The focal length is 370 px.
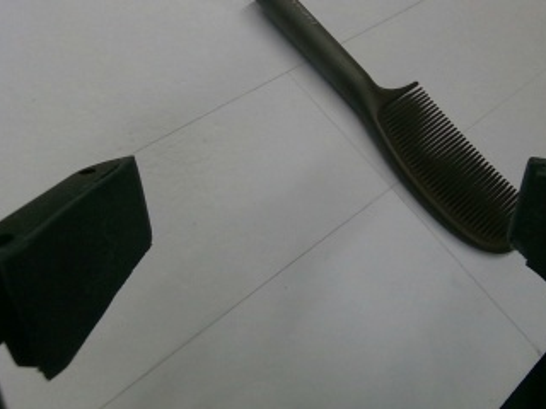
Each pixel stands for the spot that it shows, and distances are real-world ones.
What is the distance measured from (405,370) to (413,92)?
0.503 feet

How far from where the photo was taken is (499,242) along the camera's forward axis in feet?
0.60

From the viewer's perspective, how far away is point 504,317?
171 mm

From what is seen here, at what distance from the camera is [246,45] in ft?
0.74

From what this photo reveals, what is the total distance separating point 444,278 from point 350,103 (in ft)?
0.35

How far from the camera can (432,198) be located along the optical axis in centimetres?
18.9

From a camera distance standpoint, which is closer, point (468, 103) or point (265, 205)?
point (265, 205)

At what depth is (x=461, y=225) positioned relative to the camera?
0.603 ft

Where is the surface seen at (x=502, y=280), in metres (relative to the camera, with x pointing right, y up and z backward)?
(0.116, -0.039, -0.178)

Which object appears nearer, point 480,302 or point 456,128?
point 480,302

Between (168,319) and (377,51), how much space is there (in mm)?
196

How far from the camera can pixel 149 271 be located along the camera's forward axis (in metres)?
0.17

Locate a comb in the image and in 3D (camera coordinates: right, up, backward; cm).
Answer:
(444, 171), at (9.5, 1.8, -19.7)

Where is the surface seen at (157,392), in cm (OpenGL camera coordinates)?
(-4.6, -7.6, -15.2)

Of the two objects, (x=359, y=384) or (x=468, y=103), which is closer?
(x=359, y=384)

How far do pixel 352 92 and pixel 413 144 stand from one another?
1.77 inches

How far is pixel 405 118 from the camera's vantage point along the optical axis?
0.20 m

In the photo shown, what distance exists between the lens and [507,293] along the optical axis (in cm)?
17.5
